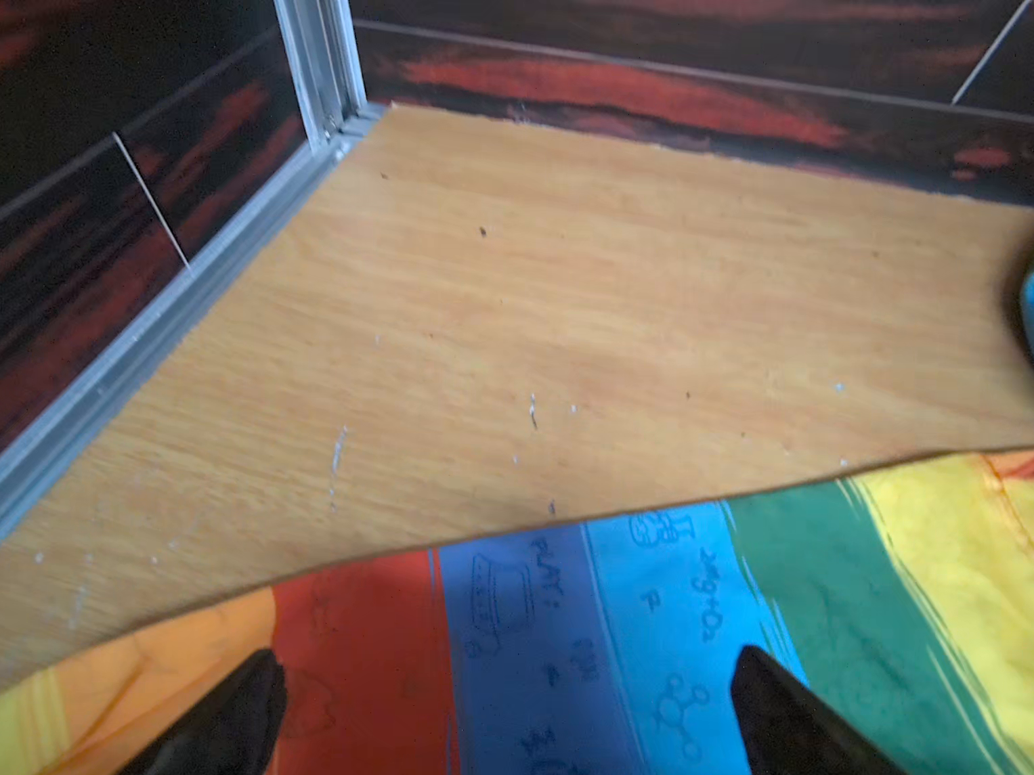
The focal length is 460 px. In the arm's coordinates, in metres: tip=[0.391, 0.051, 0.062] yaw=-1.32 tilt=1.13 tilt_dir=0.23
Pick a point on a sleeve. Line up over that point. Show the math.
Sleeve: pixel (533, 633)
Spot straight below the gripper: (478, 700)
Offset right in the image ≈ 0.018 m
Offset up in the image ≈ 0.018 m
Image right, in the arm's axes = (cos(yaw), sin(yaw)) = (cos(-1.32), sin(-1.32)) = (0.248, -0.969)
Image up, in the arm's axes = (-sin(yaw), cos(yaw)) = (0.969, 0.248)
Move = offset right × image right + offset up × image up = 0.018 × (0.248, -0.969) + 0.018 × (0.969, 0.248) = (0.022, -0.013) m
Goal = tip + move = (0.391, 0.051) + (0.022, -0.013) = (0.413, 0.038) m
Length of the move = √(0.022² + (-0.013)²) = 0.026 m
Lined up already (within 0.02 m)? 0.026 ≥ 0.02, so no
